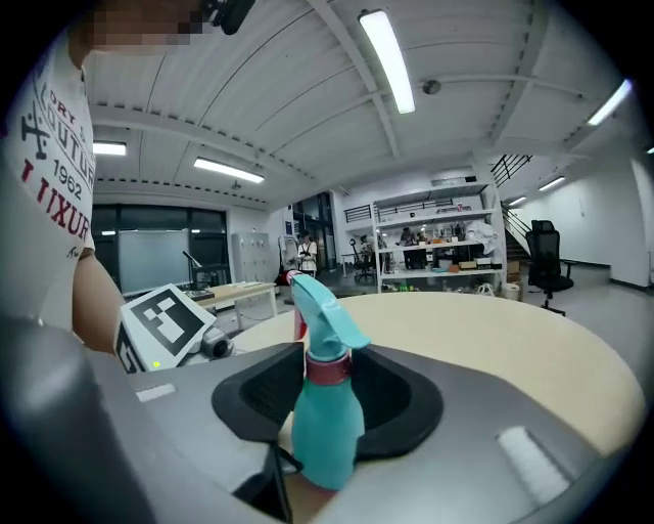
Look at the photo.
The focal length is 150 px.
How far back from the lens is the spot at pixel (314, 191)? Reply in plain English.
Around 3.55 m.
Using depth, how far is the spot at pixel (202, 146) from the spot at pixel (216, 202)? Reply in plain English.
They're about 1.75 m apart.
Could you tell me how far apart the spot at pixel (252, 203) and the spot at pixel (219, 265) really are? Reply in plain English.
approx 1.96 m
